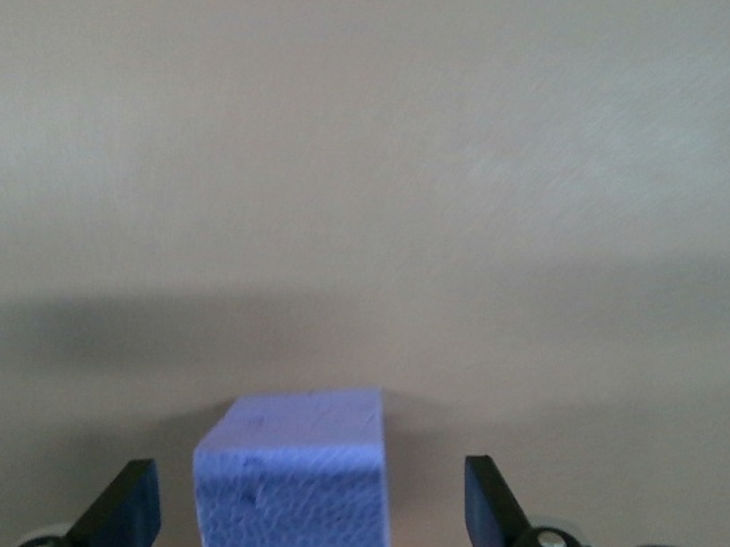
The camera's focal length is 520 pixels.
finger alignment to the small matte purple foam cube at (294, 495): 0.6 centimetres to the left, 0.7 centimetres down
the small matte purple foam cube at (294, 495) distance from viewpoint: 15.8 centimetres
